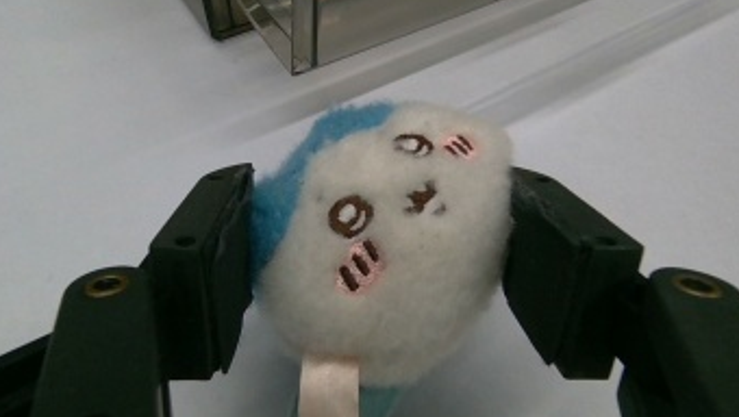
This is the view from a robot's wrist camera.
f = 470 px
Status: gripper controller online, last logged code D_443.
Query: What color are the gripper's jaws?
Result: The gripper's jaws are black.
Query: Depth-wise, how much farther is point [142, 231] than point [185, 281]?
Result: Approximately 2.7 in.
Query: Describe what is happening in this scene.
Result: A gripper is holding a plush toy with an embroidered face between its two jaws. The toy is above a pale surface, and part of a see-through container is visible behind it.
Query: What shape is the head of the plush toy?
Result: The plush toy's head is rounded.
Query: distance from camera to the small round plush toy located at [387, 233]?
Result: Approximately 2.9 in.
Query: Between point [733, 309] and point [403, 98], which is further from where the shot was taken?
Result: Point [403, 98].
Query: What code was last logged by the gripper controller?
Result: The last logged code was D_443.
